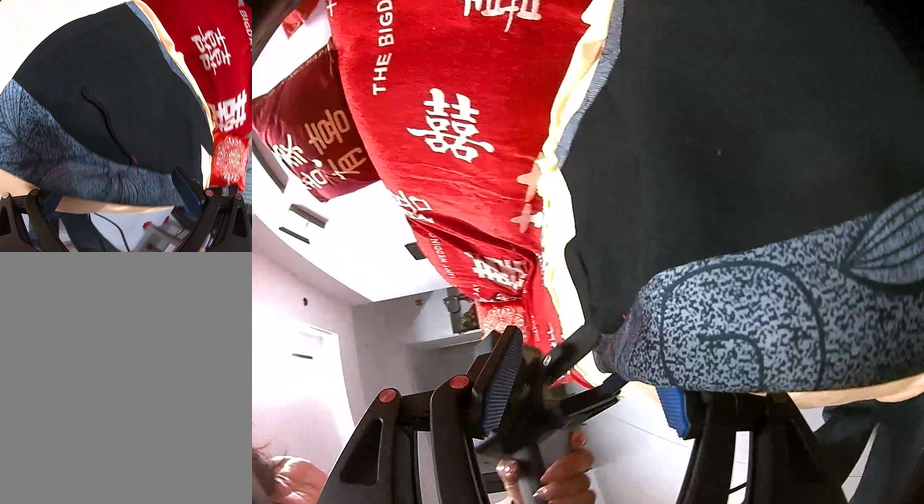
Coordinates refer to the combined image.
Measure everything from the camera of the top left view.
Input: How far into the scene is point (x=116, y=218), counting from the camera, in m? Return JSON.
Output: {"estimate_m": 0.737}
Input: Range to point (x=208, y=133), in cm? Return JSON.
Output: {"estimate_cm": 47.9}
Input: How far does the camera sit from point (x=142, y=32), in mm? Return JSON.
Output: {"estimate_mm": 170}
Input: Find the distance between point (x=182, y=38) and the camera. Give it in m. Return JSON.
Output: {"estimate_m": 0.278}
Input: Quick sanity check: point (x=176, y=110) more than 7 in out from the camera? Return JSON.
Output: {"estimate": true}
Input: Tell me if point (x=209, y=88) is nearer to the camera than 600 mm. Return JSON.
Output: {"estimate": true}
